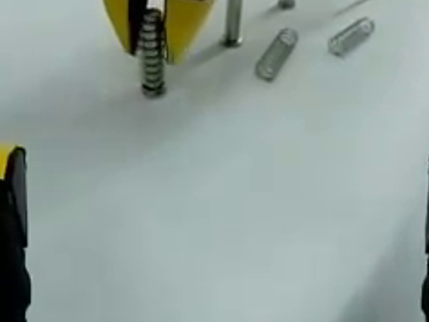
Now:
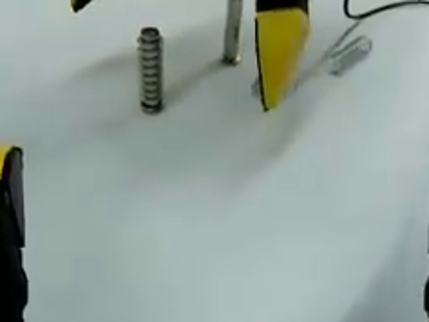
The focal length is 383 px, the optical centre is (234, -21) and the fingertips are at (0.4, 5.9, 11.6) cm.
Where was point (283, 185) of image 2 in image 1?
[284, 170]
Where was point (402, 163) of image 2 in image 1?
[404, 149]
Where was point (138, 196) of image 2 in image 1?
[139, 183]
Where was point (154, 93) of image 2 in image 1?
[156, 75]
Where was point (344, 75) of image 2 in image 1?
[346, 56]
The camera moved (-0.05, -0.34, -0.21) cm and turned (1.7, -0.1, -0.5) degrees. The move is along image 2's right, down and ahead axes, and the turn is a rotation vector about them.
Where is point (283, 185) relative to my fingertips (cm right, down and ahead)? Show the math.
Same point in image 1: (284, 170)
Lens distortion: too large to triangulate
Depth by eye ≈ 18.6 cm
Right of the camera ≈ 2.6 cm
Down from the camera ≈ 11.2 cm
Offset = (right, down, depth) − fingertips = (2.6, 11.2, 18.6) − (0.4, 5.9, 11.6) = (2.2, 5.3, 7.0) cm
Between the fingers? no
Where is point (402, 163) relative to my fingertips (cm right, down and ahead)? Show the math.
Same point in image 1: (404, 149)
Lens distortion: too large to triangulate
Depth by eye ≈ 19.9 cm
Right of the camera ≈ 10.3 cm
Down from the camera ≈ 11.3 cm
Offset = (right, down, depth) − fingertips = (10.3, 11.3, 19.9) − (0.4, 5.9, 11.6) = (9.9, 5.4, 8.3) cm
Between the fingers? no
